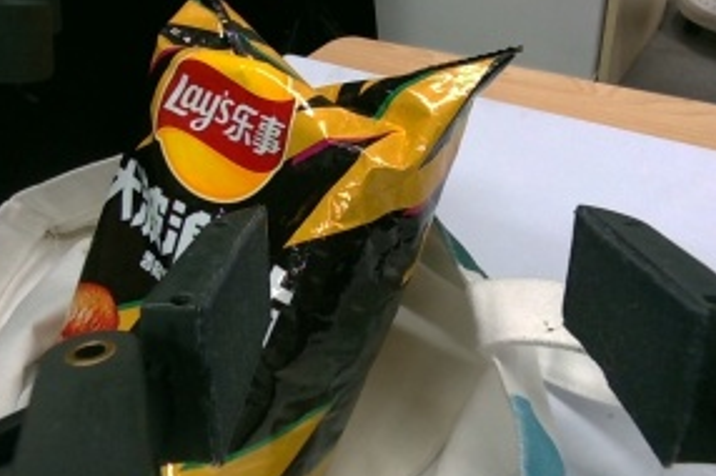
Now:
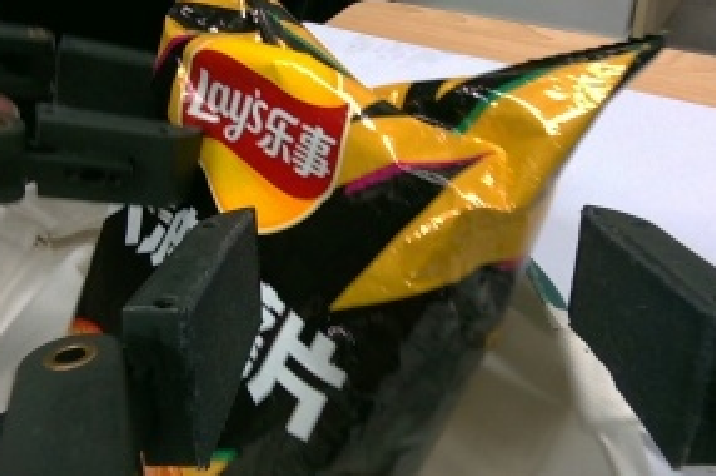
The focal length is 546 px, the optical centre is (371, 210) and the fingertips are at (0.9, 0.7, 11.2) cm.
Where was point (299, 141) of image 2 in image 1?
[257, 128]
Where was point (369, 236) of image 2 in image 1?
[308, 194]
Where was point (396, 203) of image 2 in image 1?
[328, 168]
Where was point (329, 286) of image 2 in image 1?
[281, 233]
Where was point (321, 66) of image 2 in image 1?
[278, 72]
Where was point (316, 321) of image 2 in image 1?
[273, 258]
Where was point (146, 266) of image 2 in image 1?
[138, 236]
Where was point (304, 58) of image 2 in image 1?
[265, 67]
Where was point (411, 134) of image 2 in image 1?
[340, 118]
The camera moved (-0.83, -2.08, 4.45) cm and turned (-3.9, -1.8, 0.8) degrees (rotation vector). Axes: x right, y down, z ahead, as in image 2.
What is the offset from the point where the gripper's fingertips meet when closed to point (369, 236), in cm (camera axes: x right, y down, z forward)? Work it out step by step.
In image 1: (308, 194)
Lens distortion: small
With the camera's turn undone = (308, 194) rotated by (3.9, 1.8, -0.8) degrees = (325, 158)
Shift in y = 158 - 236 = -78 px
Pixels from centre = 158 - 210 = -52 px
Depth = (focal length * move down - pixels from centre * move ahead) / shift = (546 * (-2.08) - (-52) * 4.45) / (-78) = (-1135.68 - (-231.4)) / (-78) = -904.28 / (-78) = 11.6 cm
Right of the camera = (x - centre x) * depth / focal length = (369 - 371) * 11.6 / 546 = 0.0 cm
Down from the camera = (y - centre y) * depth / focal length = (236 - 210) * 11.6 / 546 = 0.6 cm
Offset = (right, down, depth) - fingertips = (0.0, 0.6, 11.6) - (0.9, 0.7, 11.2) = (-0.9, -0.1, 0.4) cm
Would the fingertips close on that exact spot? yes
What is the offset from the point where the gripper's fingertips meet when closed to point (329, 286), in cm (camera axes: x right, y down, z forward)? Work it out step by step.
In image 1: (281, 233)
Lens distortion: small
With the camera's turn undone = (281, 233) rotated by (3.9, 1.8, -0.8) degrees = (299, 197)
Shift in y = 197 - 286 = -89 px
Pixels from centre = 197 - 210 = -13 px
Depth = (focal length * move down - pixels from centre * move ahead) / shift = (546 * (-2.08) - (-13) * 4.45) / (-89) = (-1135.68 - (-57.85)) / (-89) = -1077.83 / (-89) = 12.1 cm
Right of the camera = (x - centre x) * depth / focal length = (329 - 371) * 12.1 / 546 = -0.9 cm
Down from the camera = (y - centre y) * depth / focal length = (286 - 210) * 12.1 / 546 = 1.7 cm
Offset = (right, down, depth) - fingertips = (-0.9, 1.7, 12.1) - (0.9, 0.7, 11.2) = (-1.8, 1.0, 0.9) cm
Would the fingertips close on that exact spot? maybe
